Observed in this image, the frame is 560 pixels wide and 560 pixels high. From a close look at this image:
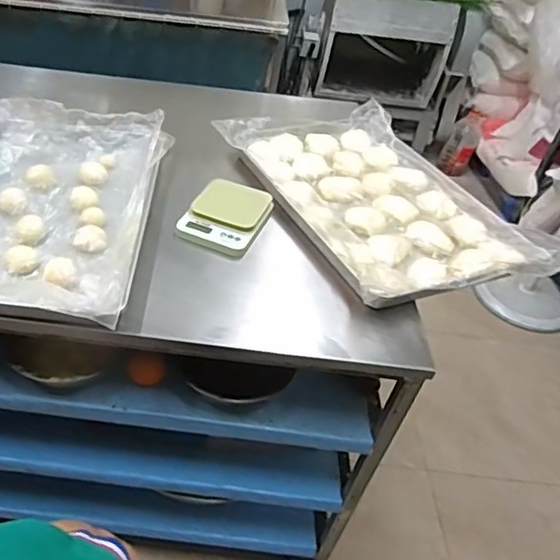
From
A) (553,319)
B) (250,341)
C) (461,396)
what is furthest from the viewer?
(553,319)

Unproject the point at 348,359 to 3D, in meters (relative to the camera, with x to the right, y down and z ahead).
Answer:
(0.103, 0.129, 0.985)

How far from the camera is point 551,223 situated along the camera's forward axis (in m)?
2.629

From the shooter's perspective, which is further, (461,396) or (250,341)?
(461,396)

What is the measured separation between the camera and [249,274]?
112.6 centimetres

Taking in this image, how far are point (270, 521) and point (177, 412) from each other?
53.2cm

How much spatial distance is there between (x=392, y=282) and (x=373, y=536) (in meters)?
1.021

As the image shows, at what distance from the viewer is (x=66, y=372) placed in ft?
3.488

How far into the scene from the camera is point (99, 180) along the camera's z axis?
1.226 meters

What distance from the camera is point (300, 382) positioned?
115.1cm

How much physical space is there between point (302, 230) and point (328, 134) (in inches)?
16.88

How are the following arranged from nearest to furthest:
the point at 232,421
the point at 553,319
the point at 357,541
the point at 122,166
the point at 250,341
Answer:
the point at 250,341 < the point at 232,421 < the point at 122,166 < the point at 357,541 < the point at 553,319

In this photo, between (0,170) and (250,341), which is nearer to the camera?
(250,341)

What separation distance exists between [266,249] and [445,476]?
4.102ft

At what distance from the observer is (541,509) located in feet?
6.565

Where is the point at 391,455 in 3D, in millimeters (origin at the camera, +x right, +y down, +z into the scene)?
(324, 543, 1888)

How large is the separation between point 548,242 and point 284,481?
0.760 m

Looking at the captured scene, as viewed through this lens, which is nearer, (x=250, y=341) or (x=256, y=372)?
(x=250, y=341)

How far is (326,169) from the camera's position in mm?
1424

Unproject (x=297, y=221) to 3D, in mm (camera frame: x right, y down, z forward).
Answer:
(26, -122, 1227)

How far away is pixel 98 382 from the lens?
3.569ft

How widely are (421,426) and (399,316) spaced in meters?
1.193

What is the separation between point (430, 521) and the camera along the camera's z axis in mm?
1753
